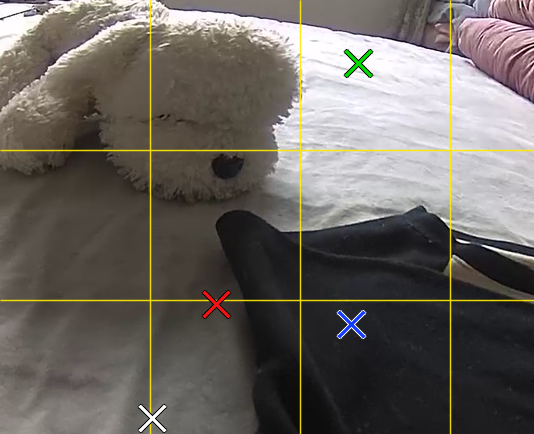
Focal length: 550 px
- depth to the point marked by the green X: 90.6 centimeters
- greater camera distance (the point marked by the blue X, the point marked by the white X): the point marked by the blue X
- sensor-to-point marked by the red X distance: 24.2 centimeters
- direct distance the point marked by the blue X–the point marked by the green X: 76.2 centimeters
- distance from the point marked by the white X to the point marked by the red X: 7.4 centimeters
